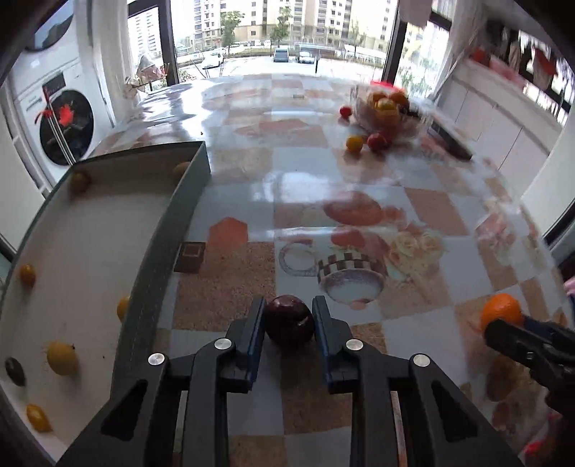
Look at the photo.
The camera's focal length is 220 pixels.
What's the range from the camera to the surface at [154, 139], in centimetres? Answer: 23.9
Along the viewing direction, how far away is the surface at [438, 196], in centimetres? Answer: 19.7
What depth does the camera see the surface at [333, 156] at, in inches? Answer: 8.6
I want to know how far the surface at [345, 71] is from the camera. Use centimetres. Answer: 183.6
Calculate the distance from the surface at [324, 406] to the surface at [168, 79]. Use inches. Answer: 76.3
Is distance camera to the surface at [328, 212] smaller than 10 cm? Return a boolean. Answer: False
